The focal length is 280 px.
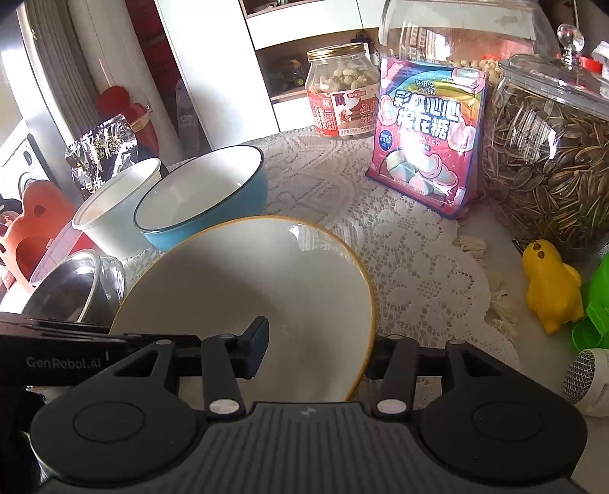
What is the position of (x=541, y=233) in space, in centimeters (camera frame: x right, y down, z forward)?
(17.5, -1.7, 16.0)

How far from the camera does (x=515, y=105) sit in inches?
5.75

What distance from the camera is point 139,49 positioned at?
1113mm

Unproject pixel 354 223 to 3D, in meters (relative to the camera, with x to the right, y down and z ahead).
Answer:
(0.043, -0.031, 0.260)

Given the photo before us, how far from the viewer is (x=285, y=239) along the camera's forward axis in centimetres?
15.6

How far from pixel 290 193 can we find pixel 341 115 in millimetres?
155

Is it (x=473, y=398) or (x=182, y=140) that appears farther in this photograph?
(x=182, y=140)

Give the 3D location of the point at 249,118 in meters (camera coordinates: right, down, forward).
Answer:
(-0.347, -0.803, 1.485)

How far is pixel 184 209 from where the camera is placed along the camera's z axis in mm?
289

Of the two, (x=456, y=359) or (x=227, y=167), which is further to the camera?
(x=227, y=167)

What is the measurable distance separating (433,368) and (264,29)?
1612 millimetres

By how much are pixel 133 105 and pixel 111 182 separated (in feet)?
3.911

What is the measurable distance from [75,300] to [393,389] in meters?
0.351

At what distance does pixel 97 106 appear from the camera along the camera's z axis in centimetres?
109.3

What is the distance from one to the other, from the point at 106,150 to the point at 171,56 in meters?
1.477

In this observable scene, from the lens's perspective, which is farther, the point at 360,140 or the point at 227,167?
the point at 360,140

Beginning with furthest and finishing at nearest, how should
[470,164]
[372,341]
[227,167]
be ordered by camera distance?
[227,167]
[470,164]
[372,341]

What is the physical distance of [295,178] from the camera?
34.8 cm

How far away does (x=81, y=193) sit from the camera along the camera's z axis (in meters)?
0.456

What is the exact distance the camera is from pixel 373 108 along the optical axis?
368mm

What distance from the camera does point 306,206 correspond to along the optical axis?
297 mm

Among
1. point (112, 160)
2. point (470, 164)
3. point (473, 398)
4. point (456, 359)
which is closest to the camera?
point (473, 398)

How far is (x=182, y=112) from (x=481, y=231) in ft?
6.455
